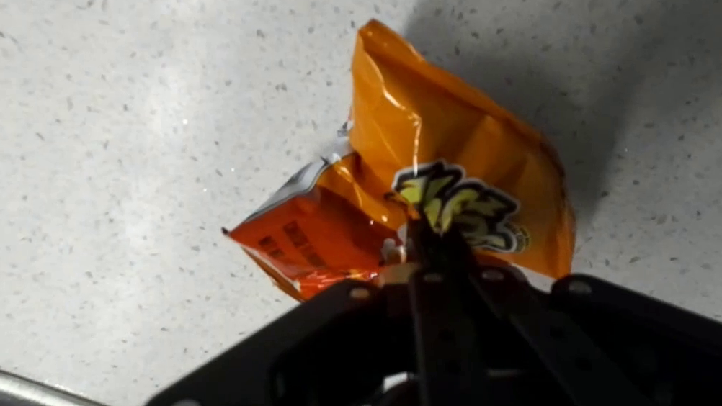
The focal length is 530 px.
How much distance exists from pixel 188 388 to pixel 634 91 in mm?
179

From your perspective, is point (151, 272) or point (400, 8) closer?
point (400, 8)

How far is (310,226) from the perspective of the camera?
167 millimetres

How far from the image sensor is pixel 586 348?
0.303ft

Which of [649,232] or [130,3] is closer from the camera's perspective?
[130,3]

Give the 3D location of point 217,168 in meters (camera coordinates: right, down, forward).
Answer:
(-0.058, -0.014, 0.209)

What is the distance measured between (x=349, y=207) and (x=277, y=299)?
8.4cm

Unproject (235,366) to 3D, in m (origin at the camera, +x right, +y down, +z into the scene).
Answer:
(-0.023, 0.030, 0.094)

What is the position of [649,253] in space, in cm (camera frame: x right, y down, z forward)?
(11.6, 2.0, 21.9)

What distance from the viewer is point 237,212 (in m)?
0.22

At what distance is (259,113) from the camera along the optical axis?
200 mm

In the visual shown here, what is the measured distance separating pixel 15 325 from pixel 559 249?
24.4cm

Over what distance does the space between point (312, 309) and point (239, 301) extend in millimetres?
132

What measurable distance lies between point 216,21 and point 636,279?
0.20m

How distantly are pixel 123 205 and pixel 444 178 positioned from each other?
0.14 metres

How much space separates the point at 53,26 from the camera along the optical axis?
18.9 centimetres

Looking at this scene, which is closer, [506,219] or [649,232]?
[506,219]

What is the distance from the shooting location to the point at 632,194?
8.22 inches

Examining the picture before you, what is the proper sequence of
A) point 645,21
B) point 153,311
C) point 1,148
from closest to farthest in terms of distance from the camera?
point 645,21
point 1,148
point 153,311

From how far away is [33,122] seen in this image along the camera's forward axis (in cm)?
20.4

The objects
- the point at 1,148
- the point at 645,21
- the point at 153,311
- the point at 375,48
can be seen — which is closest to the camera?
the point at 375,48

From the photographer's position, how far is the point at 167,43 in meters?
0.19

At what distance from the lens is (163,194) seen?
21.5 centimetres
